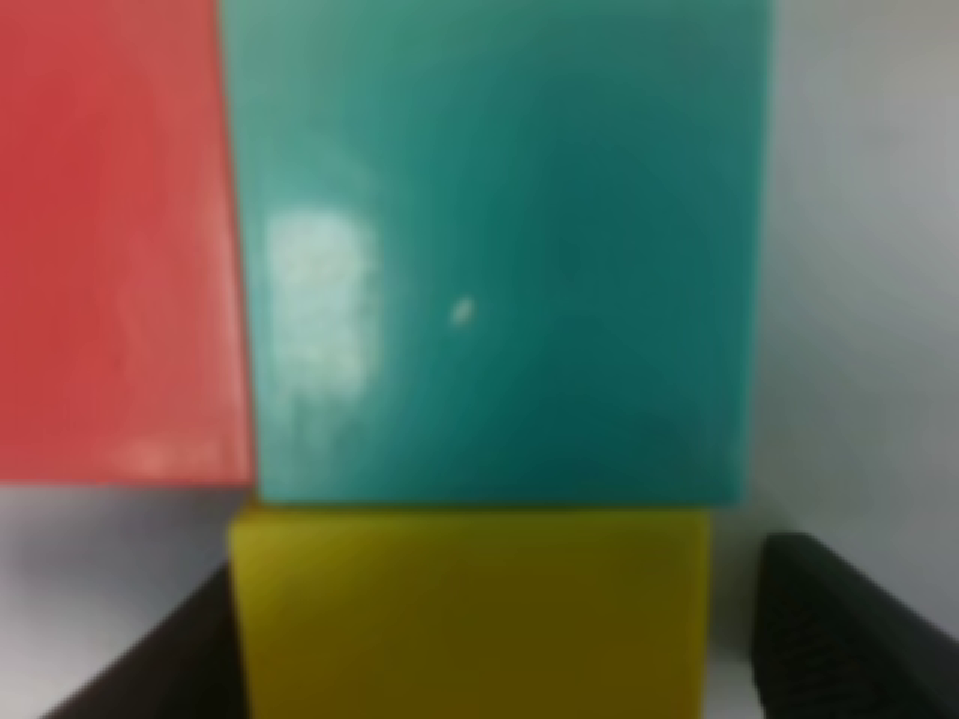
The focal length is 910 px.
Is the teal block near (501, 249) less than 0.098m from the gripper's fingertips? Yep.
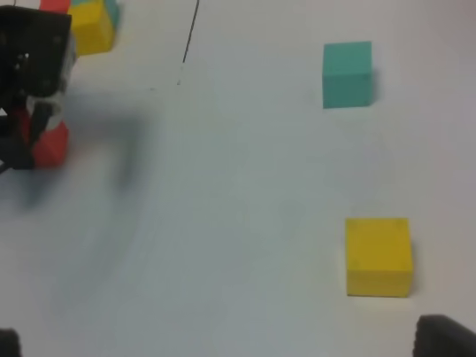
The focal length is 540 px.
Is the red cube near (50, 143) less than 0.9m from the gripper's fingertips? Yep.
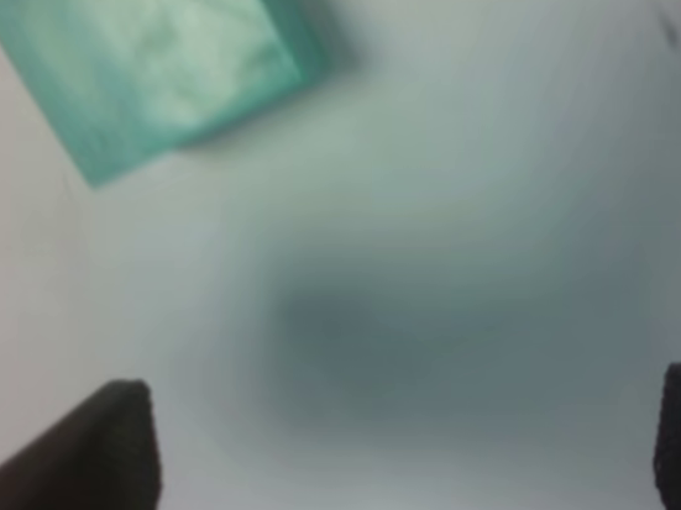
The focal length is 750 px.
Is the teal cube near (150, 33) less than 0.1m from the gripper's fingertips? Yep.
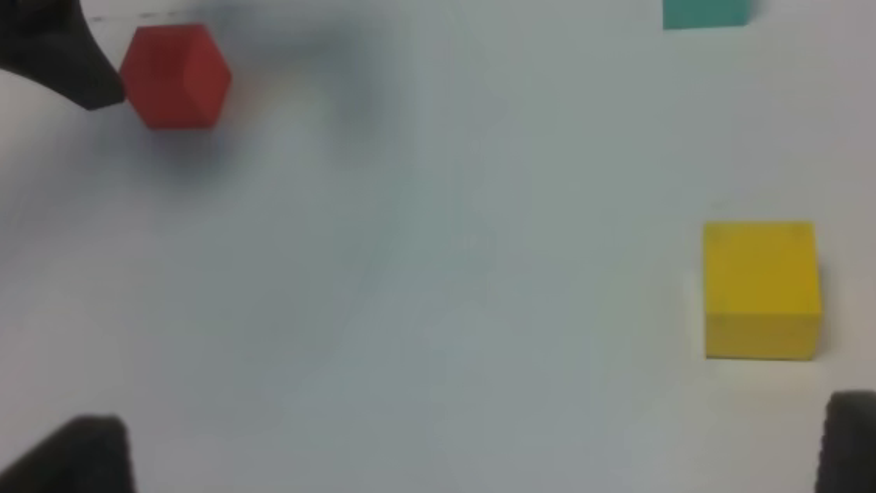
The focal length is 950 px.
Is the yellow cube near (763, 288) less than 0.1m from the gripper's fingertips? Nope.
